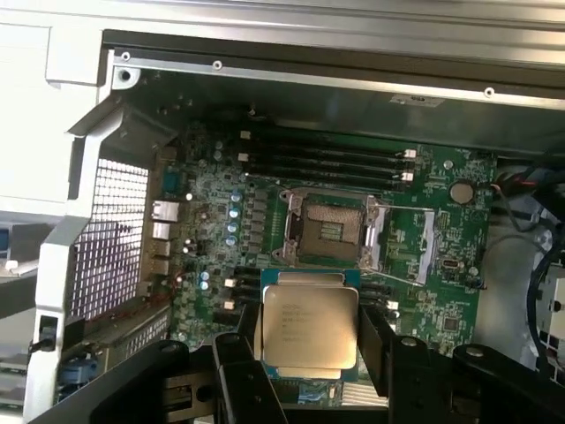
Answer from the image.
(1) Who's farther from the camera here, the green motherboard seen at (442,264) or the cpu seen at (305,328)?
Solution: green motherboard
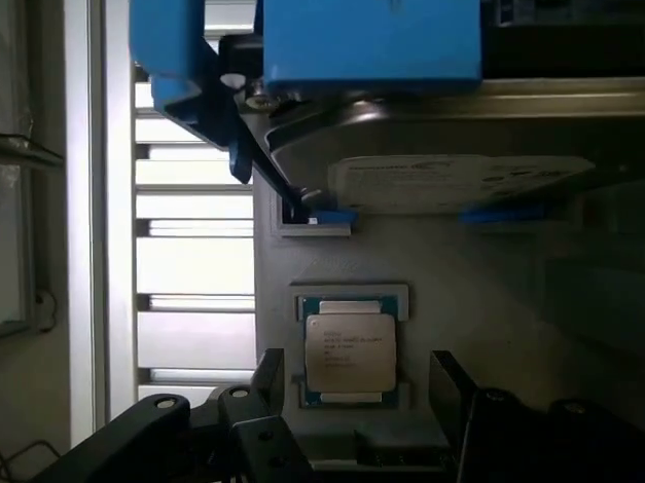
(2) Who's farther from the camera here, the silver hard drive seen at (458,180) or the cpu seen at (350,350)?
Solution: cpu
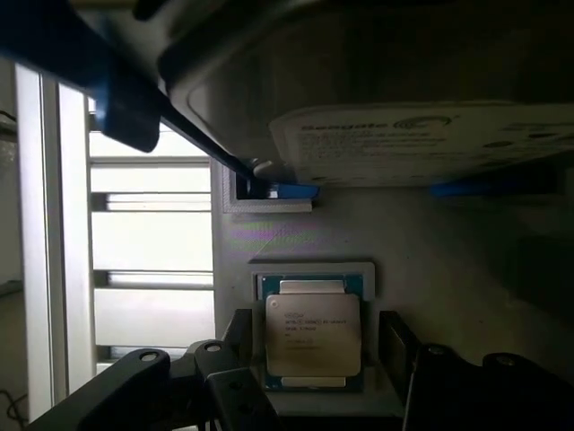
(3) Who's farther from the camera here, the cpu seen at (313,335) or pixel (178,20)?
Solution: cpu seen at (313,335)
